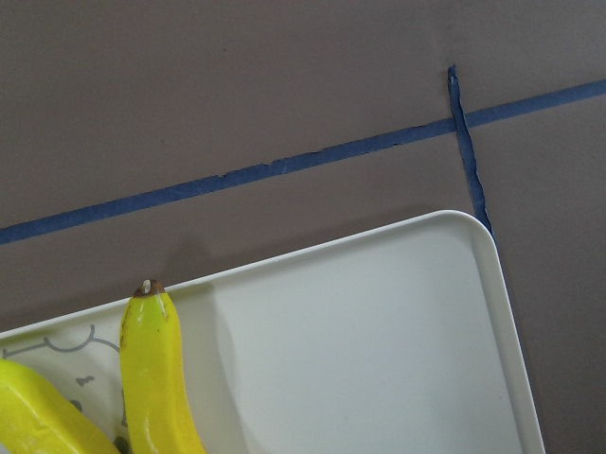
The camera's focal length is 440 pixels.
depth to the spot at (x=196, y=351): 28.6 cm
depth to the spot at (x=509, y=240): 30.8 cm
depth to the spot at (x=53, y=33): 27.3 cm
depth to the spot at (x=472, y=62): 30.2 cm
